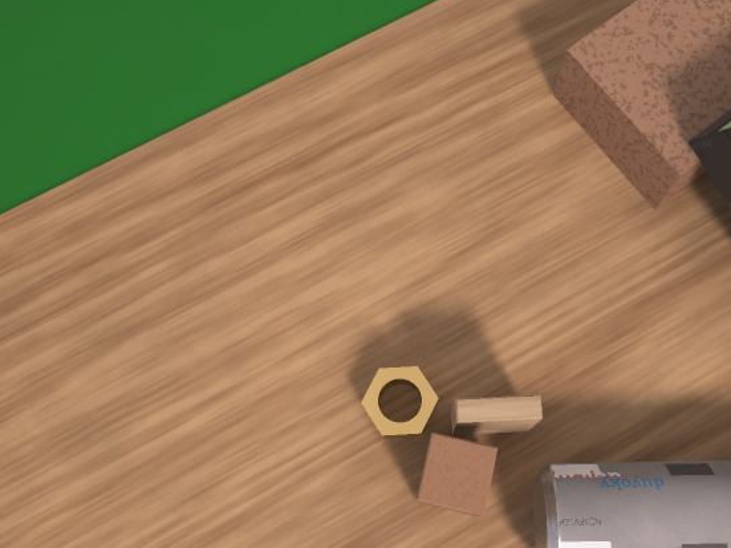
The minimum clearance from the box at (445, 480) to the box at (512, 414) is 7 mm.
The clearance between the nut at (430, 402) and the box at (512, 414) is 8 mm.
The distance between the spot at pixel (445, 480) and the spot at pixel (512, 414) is 41 mm.
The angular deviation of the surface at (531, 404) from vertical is 89°.
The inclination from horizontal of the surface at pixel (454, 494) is 0°.
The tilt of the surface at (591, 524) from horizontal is 1°.
